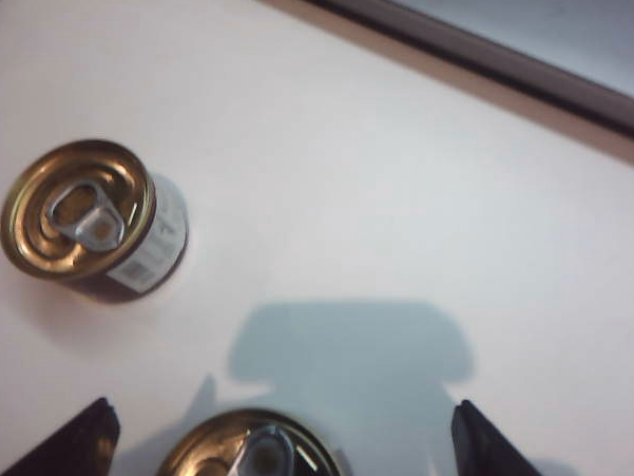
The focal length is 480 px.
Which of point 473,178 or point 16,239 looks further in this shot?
point 473,178

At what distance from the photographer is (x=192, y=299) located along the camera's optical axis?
19.3 cm

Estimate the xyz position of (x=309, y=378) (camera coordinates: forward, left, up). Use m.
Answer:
(0.174, 0.003, -0.051)

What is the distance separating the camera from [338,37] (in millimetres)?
234

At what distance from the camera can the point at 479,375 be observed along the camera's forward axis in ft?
0.546

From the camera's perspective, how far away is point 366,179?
0.202 meters

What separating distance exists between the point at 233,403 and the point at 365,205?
0.300 ft

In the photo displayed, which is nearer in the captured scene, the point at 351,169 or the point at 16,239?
the point at 16,239

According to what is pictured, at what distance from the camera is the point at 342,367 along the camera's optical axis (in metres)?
0.174

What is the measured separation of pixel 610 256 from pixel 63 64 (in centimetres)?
27.0

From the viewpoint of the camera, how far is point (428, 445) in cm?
16.0

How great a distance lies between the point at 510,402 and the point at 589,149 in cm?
10.7

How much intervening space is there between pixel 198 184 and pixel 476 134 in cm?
12.2

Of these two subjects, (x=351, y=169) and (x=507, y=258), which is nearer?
(x=507, y=258)

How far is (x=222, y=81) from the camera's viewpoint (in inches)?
9.18

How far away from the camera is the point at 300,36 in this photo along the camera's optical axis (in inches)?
9.35

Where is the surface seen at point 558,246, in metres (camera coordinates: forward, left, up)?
(0.179, -0.091, -0.003)

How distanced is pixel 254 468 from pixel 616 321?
131 millimetres

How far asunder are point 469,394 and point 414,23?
0.516ft

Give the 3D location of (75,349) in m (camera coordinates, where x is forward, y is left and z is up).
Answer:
(0.192, 0.094, -0.044)

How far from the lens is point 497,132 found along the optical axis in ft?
0.662
